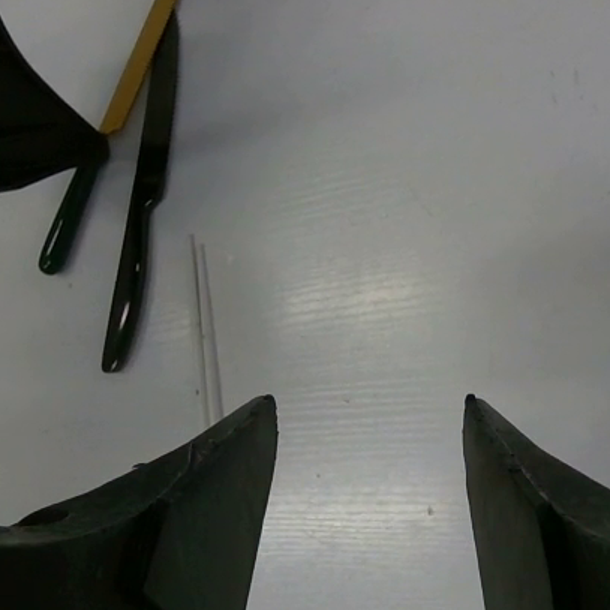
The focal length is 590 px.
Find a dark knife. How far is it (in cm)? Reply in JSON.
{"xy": [161, 96], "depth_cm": 32.6}
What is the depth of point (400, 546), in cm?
29.1
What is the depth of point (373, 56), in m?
0.298
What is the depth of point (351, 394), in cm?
29.8
